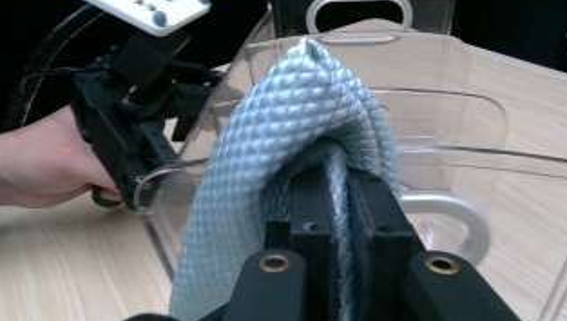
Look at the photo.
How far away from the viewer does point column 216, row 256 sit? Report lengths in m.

~0.105m

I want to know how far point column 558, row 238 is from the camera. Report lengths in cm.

~26.3cm

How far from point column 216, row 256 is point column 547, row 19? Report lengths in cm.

~174.3cm

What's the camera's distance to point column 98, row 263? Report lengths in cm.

~28.3cm

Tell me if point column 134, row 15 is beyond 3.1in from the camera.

yes

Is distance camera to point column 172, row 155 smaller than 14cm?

no

